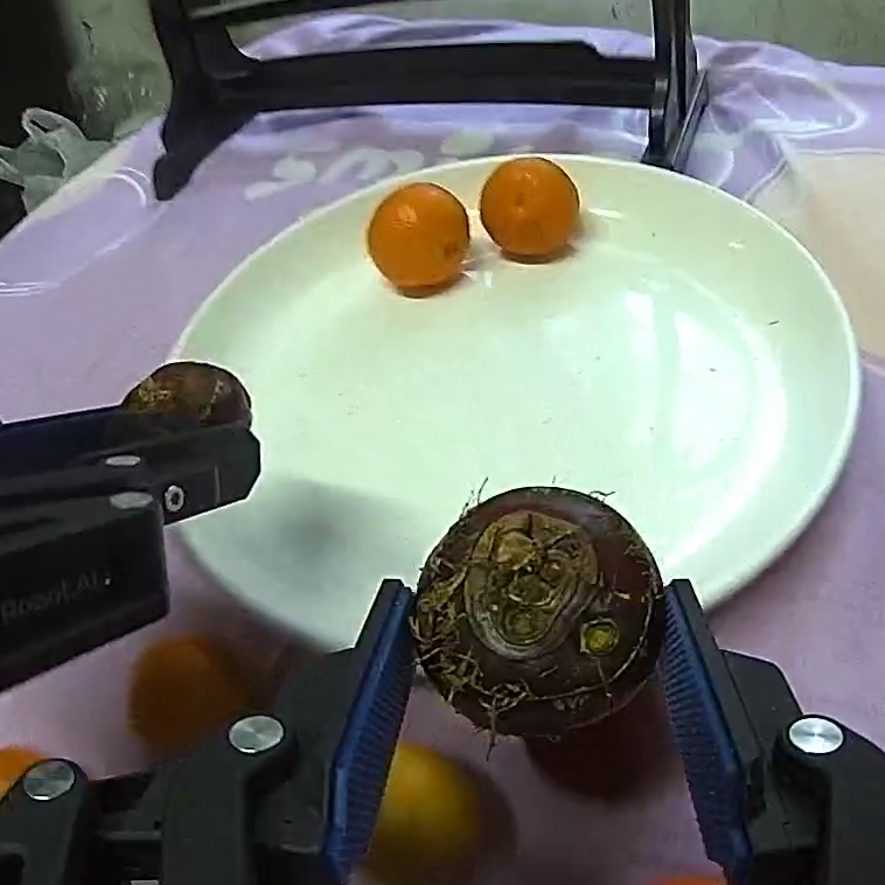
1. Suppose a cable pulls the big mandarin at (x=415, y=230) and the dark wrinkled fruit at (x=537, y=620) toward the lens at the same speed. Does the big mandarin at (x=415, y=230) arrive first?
no
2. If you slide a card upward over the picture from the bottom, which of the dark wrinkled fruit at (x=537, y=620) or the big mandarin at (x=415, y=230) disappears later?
the big mandarin
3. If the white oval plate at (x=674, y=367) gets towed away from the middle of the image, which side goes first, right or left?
right
